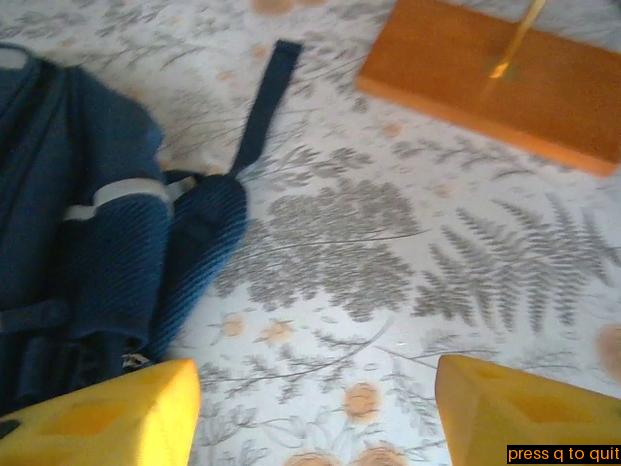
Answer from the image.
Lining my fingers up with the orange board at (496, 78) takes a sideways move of 6 inches to the right.
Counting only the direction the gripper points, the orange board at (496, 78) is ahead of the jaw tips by 10 inches.
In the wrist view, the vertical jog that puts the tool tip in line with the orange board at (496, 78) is 2 inches up.
